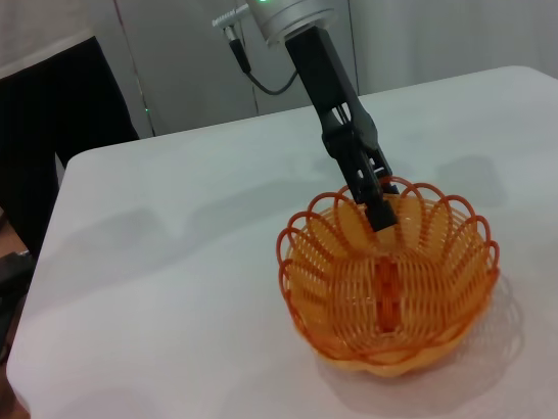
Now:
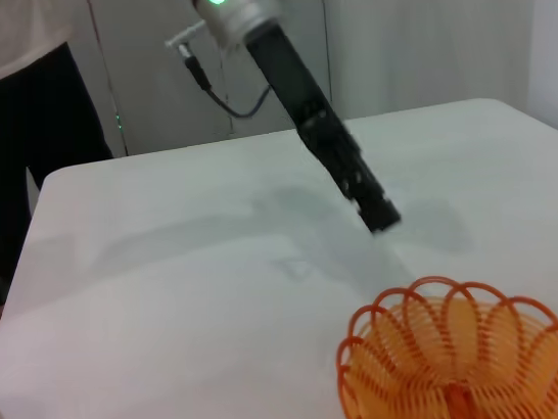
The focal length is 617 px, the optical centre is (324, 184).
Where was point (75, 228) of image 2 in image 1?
[99, 210]
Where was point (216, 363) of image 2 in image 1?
[241, 343]
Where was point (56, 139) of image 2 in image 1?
[83, 123]
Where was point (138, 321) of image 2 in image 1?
[162, 302]
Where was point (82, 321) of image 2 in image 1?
[107, 303]
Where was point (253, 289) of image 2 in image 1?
hidden
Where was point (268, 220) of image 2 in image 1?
[292, 197]
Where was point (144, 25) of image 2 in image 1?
[166, 5]
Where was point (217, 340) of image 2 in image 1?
[241, 320]
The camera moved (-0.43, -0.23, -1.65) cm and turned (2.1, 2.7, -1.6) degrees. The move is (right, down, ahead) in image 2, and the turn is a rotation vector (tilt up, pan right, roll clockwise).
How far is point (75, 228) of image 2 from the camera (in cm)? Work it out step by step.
In image 1: (99, 210)
Lens distortion: small
With the camera's turn undone = (99, 210) rotated by (-2.1, -2.7, 1.6) degrees = (64, 227)
Shift in x = 64 - 75 = -11 px
Pixels from centre = 64 - 324 = -260 px
Depth = (focal length * move right - pixels from centre * move ahead) / shift = (617 * (-0.43) - (-260) * (-1.65)) / (-11) = (-265.31 - 429) / (-11) = -694.31 / (-11) = 63.1 cm
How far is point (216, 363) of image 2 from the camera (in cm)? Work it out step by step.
In image 1: (241, 343)
Lens distortion: small
With the camera's turn undone = (241, 343) rotated by (-2.1, -2.7, 1.6) degrees = (205, 366)
Shift in x = 205 - 216 = -11 px
Pixels from centre = 205 - 324 = -119 px
Depth = (focal length * move right - pixels from centre * move ahead) / shift = (617 * (-0.43) - (-119) * (-1.65)) / (-11) = (-265.31 - 196.35) / (-11) = -461.66 / (-11) = 42.0 cm
